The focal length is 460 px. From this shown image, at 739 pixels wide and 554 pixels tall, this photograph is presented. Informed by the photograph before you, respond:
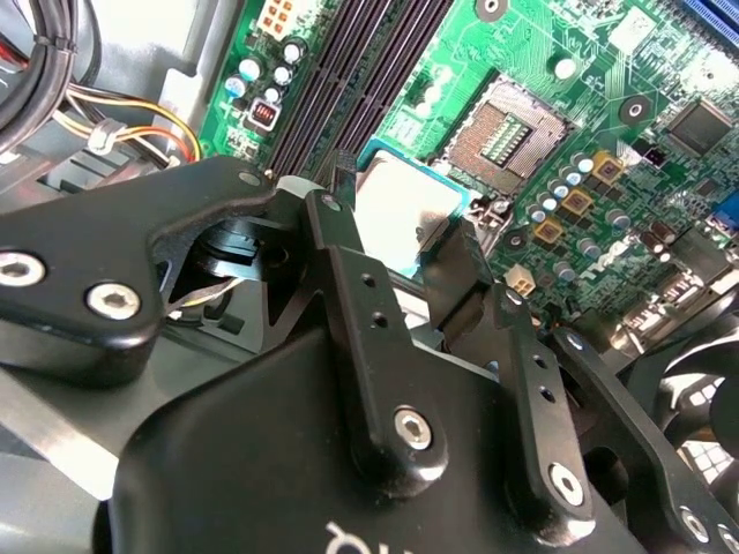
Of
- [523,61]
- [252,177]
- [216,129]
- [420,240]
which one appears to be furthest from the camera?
[216,129]

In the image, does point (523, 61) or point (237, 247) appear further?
point (523, 61)

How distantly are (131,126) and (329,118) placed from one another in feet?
0.304

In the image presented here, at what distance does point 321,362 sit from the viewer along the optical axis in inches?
3.04

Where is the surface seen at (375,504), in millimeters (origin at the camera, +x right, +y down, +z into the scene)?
(1, 31, 61)

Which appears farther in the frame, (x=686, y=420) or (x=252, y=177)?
(x=686, y=420)

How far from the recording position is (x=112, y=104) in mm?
188

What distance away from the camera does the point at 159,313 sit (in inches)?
2.63

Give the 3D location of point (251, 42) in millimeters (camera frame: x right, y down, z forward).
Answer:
(-47, -94, 183)

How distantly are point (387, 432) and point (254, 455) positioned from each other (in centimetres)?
1.8

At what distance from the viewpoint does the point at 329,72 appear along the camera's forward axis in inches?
7.24

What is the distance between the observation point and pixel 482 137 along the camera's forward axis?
19.9 cm

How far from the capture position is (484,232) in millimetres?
223

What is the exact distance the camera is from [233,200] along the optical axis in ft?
0.320

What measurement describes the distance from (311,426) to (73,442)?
0.105ft

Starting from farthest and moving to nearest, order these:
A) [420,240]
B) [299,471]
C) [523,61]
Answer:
[523,61]
[420,240]
[299,471]

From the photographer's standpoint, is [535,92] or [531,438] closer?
[531,438]

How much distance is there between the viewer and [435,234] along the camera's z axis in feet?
0.515

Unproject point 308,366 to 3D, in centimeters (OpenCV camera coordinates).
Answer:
(-1.0, 1.5, 7.6)

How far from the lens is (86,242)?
6.9 centimetres

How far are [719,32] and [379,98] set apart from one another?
13.1 centimetres

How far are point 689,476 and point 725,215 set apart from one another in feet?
0.536

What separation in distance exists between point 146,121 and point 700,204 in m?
0.261
